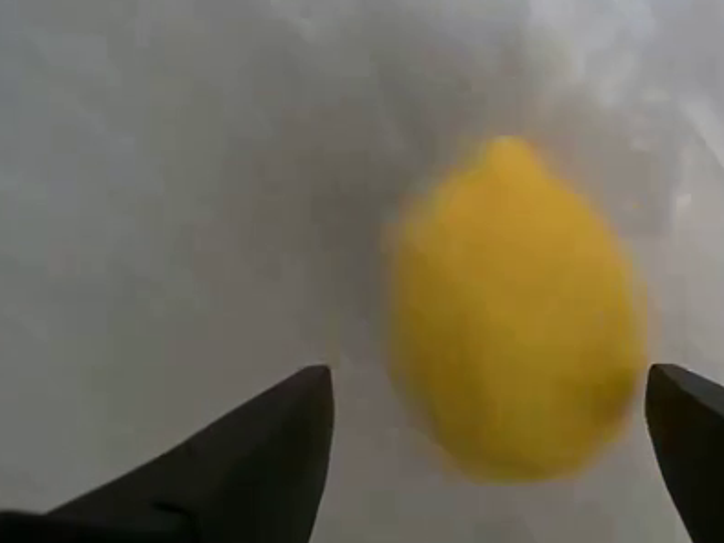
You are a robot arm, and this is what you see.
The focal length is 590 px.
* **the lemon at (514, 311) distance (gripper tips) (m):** 0.019
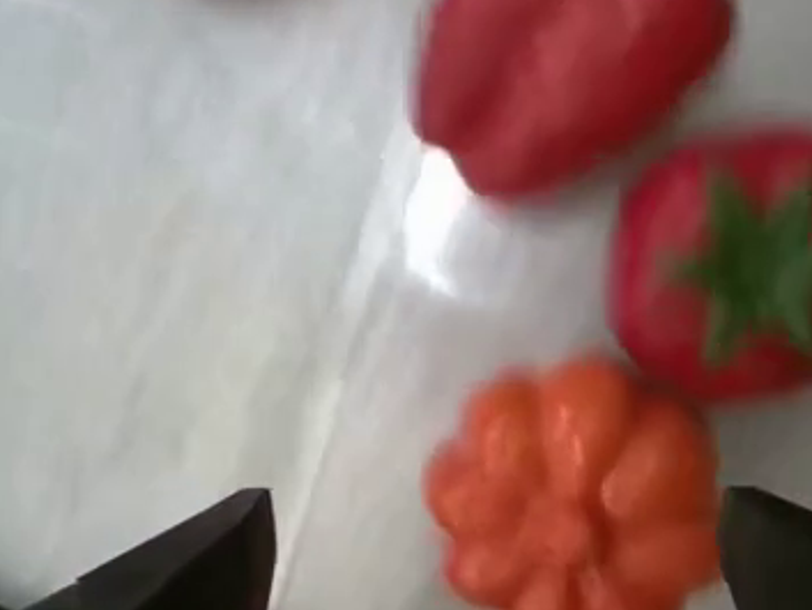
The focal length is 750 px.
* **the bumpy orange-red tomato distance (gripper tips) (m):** 0.076
